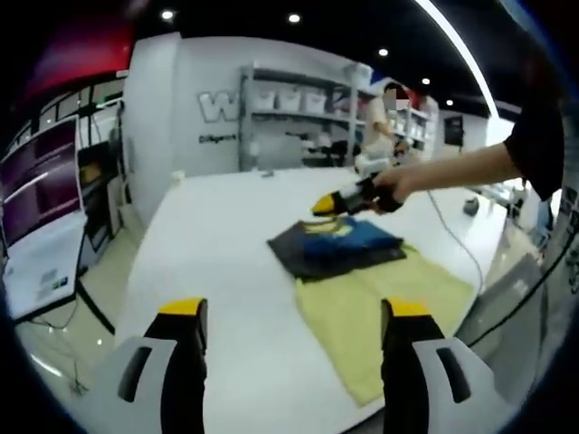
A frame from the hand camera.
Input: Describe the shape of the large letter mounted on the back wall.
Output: A W shape
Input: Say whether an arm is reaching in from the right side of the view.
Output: Yes, an arm is reaching in from the right.
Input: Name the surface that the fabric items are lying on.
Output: A white tabletop
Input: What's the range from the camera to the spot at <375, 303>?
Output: 0.295 m
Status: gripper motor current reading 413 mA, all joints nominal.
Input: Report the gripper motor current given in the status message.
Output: The gripper motor current is 413 mA.
